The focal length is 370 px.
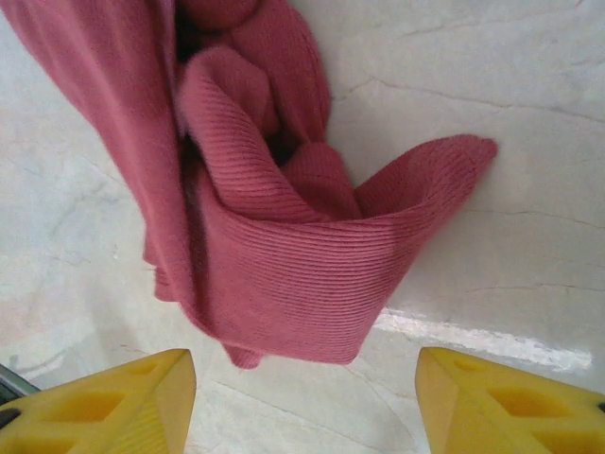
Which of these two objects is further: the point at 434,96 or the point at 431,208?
the point at 434,96

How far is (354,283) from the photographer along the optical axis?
0.349ft

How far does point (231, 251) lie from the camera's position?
0.113 meters

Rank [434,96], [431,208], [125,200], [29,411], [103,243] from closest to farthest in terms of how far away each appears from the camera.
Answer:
1. [29,411]
2. [431,208]
3. [434,96]
4. [125,200]
5. [103,243]

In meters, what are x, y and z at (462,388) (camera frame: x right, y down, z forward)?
(0.031, 0.030, 0.068)

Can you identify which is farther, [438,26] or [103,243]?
[103,243]

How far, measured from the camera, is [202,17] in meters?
0.128

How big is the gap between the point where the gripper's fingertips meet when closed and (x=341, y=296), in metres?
0.025

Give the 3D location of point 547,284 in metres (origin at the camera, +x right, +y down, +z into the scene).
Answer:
(0.078, 0.018, 0.115)

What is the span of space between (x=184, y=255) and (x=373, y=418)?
108mm

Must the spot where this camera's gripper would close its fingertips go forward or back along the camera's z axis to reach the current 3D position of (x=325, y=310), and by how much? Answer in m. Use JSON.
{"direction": "forward", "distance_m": 0.021}

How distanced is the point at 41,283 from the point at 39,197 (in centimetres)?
8.3

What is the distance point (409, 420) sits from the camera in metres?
0.152

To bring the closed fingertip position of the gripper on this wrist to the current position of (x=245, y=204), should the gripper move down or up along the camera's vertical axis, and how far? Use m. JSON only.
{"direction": "up", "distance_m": 0.042}

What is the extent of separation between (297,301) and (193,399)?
3.9 centimetres

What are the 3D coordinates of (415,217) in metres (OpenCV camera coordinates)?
(0.031, -0.003, 0.099)

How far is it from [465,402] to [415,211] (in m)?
0.049

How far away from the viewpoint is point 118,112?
4.45 inches

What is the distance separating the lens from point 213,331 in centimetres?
13.8

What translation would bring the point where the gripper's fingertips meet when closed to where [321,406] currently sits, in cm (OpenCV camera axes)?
(1.0, 5.0, 8.3)

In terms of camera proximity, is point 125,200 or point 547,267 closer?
point 547,267

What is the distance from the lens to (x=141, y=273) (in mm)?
238

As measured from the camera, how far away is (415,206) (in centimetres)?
10.0

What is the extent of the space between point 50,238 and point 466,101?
0.318 m

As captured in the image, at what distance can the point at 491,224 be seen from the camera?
4.76 inches

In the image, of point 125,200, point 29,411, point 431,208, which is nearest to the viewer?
point 29,411

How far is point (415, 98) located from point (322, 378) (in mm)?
126
